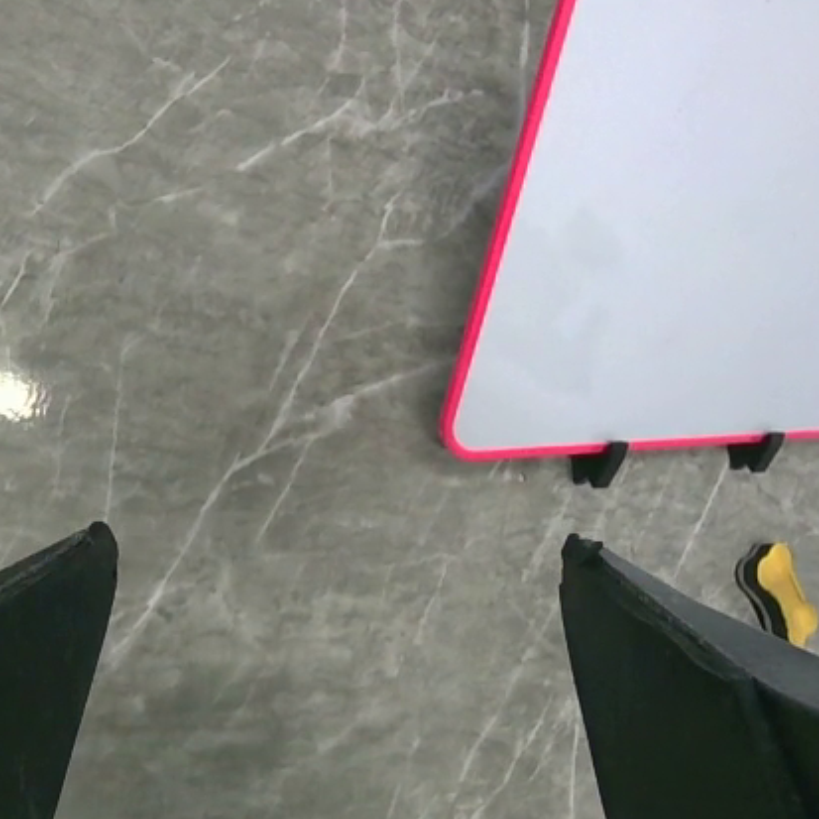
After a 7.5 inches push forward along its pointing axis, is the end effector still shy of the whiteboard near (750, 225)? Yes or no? yes
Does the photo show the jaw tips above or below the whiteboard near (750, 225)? below
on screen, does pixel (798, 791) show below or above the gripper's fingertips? below
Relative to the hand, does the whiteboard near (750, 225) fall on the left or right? right
